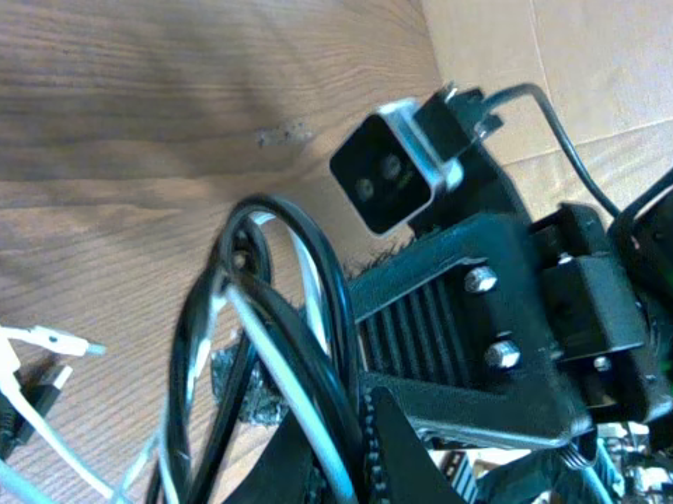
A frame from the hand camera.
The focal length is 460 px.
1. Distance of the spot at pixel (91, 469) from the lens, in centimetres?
About 23.7 centimetres
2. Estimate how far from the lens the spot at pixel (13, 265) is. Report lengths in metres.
About 0.224 metres
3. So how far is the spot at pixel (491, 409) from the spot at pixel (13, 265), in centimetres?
About 22.8 centimetres
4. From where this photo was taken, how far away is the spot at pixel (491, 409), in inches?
About 4.3 inches
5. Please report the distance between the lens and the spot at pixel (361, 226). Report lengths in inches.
About 19.8 inches
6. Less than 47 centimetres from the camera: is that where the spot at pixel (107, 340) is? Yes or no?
Yes
